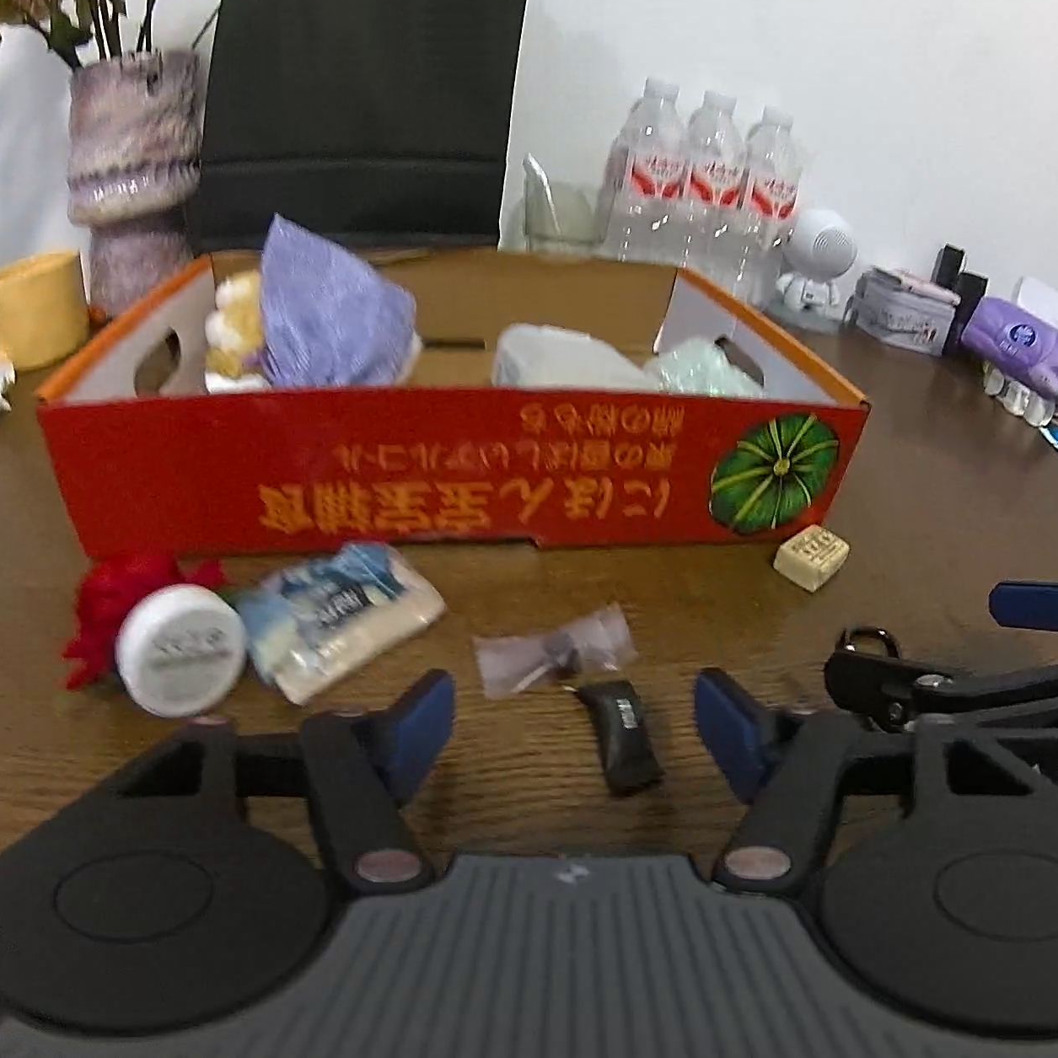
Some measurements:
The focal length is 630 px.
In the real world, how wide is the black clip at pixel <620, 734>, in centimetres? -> approx. 1.6 cm
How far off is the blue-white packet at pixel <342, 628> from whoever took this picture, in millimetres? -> approx. 184 mm
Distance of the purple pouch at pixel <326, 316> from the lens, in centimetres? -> approx. 27.6 cm
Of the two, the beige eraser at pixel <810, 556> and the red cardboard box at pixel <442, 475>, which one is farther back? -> the beige eraser
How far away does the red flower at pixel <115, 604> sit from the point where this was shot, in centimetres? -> approx. 14.1 cm
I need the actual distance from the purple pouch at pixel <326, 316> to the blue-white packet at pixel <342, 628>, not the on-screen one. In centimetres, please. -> approx. 16.9 cm
